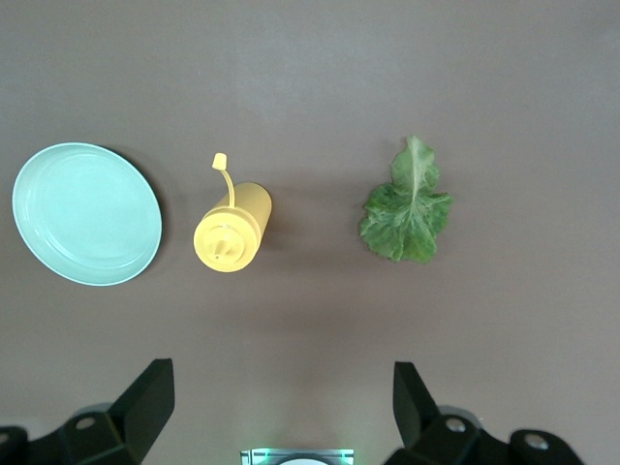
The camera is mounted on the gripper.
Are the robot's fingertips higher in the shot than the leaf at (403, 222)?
No.
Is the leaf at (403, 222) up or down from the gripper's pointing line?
Up.
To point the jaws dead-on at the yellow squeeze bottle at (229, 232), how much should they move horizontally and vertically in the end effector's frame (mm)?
Left 66mm, up 39mm.
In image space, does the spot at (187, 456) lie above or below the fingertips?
Below.
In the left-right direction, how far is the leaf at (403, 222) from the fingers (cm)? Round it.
Right 14cm.
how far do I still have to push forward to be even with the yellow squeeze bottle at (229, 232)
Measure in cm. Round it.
About 20cm.
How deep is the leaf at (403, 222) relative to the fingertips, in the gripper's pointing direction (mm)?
About 348mm.
